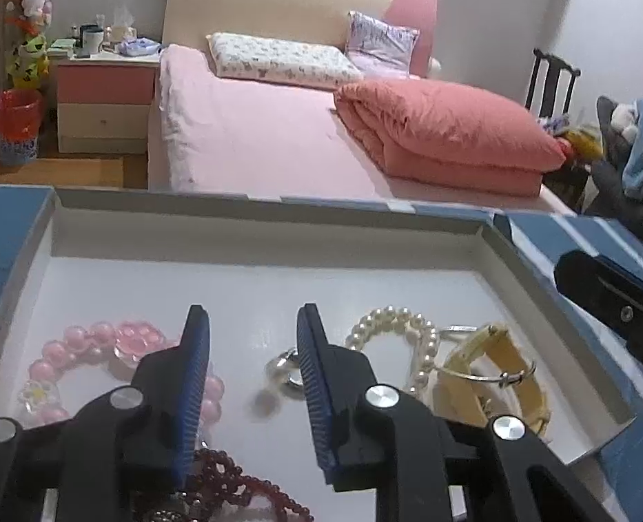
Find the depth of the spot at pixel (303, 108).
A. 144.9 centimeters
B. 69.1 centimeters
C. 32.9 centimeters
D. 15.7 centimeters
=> A
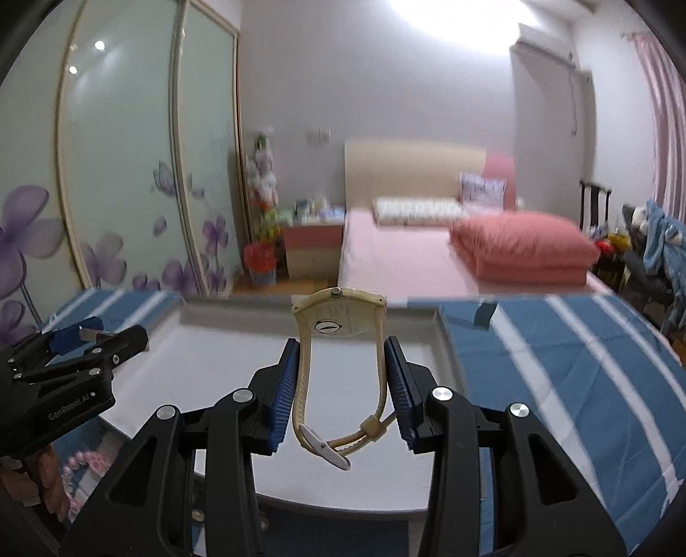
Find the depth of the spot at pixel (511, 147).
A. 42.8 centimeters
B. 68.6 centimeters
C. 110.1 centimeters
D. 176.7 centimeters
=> D
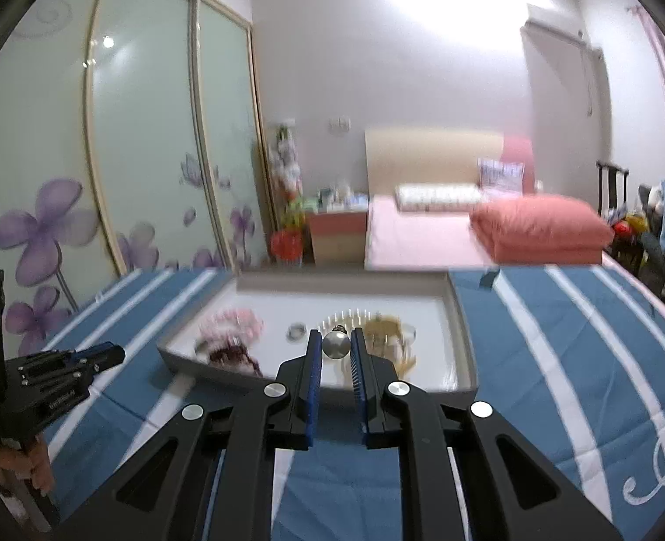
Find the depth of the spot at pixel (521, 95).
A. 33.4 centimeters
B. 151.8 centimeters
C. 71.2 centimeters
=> B
